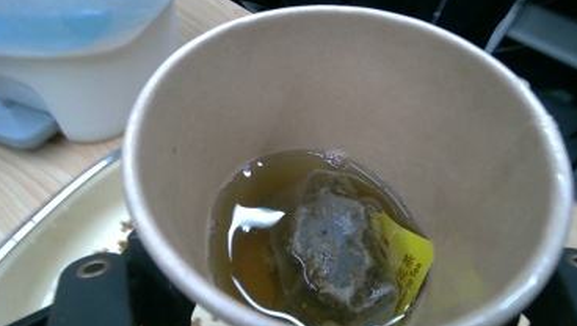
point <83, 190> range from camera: 6 inches
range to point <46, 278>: 6 inches
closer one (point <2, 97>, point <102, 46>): point <102, 46>
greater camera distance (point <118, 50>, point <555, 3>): point <555, 3>
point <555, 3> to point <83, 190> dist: 82 inches
